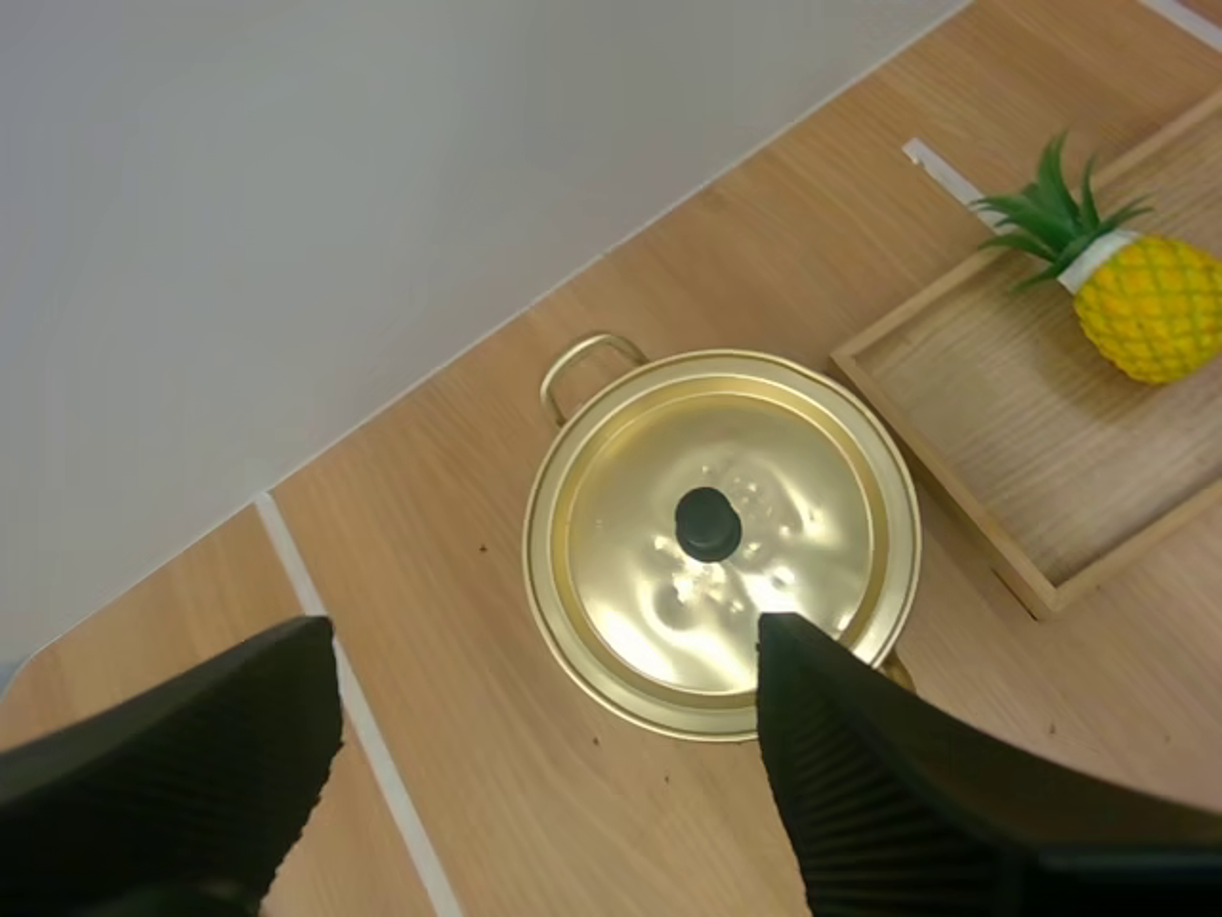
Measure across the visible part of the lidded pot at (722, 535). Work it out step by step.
Actual span: about 16.8 cm
Edge pixels: (526, 520), (918, 571)
Span in pixels = sqrt((918 - 526)^2 + (571 - 520)^2) = 395 px
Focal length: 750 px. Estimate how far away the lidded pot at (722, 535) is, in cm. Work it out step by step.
Distance from the camera = focal length * actual span / span in pixels = 750 * 16.8 / 395 = 31.9 cm
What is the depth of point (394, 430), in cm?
45.9
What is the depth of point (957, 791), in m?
0.061
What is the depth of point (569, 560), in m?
0.336
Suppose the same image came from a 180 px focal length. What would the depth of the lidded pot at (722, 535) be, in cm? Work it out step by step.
Distance from the camera = focal length * actual span / span in pixels = 180 * 16.8 / 395 = 7.7 cm
